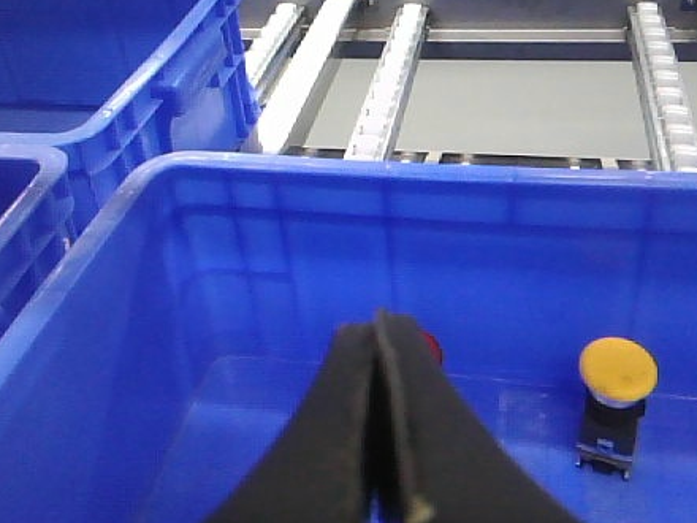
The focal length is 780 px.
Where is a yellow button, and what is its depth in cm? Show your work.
Location: (617, 366)
Edges: (580, 370), (656, 370)
Span in the image = 656 - 580 = 76 px
Physical span: about 3.8 cm
Distance = focal length * physical span / span in the image = 780 * 3.8 / 76 = 39.0 cm
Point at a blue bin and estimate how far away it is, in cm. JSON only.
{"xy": [106, 64], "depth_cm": 81.9}
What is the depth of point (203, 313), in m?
0.508
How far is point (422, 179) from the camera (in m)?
0.423
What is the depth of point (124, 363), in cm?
41.9
